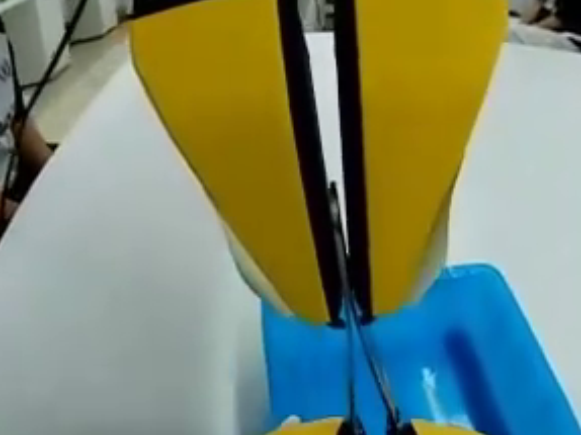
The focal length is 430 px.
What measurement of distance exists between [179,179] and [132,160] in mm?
69

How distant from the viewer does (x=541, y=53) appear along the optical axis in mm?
676

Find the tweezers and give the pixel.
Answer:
[377,369]

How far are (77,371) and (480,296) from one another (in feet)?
0.780

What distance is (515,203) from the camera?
32.5 centimetres

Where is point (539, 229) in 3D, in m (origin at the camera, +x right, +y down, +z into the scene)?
(0.195, 0.009, 0.298)

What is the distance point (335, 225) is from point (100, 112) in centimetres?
53.2

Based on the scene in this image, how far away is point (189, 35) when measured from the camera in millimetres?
53

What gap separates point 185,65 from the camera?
5.4cm

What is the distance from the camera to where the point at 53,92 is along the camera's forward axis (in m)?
2.700

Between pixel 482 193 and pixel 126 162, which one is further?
pixel 126 162

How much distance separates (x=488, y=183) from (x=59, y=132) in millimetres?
2415

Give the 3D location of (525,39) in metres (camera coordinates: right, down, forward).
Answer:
(1.001, -0.815, 1.578)

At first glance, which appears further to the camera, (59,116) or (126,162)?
(59,116)

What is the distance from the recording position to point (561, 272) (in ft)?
0.859

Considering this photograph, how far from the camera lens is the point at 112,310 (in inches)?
10.34

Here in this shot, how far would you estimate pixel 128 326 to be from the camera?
25.2 centimetres
